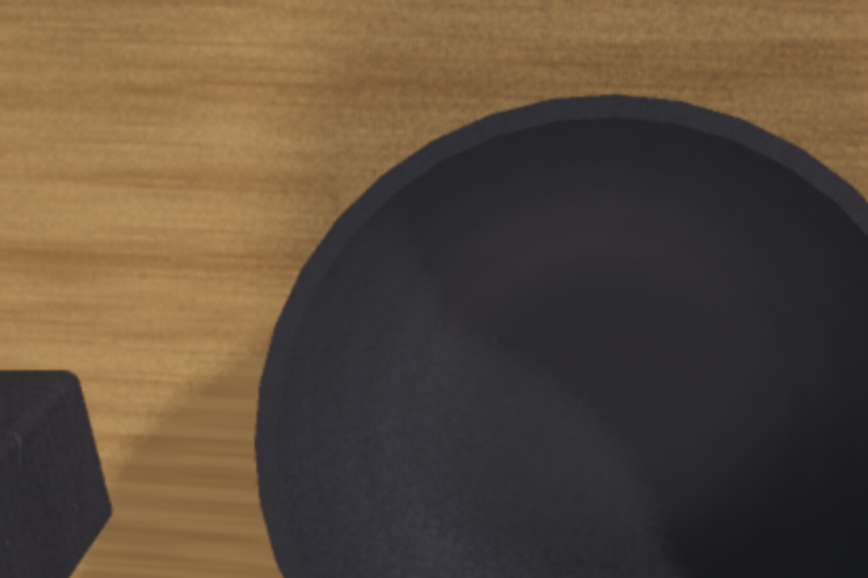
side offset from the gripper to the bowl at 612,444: right by 1.1 centimetres
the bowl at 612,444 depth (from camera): 15.1 centimetres
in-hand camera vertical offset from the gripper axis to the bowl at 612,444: down by 2.4 centimetres
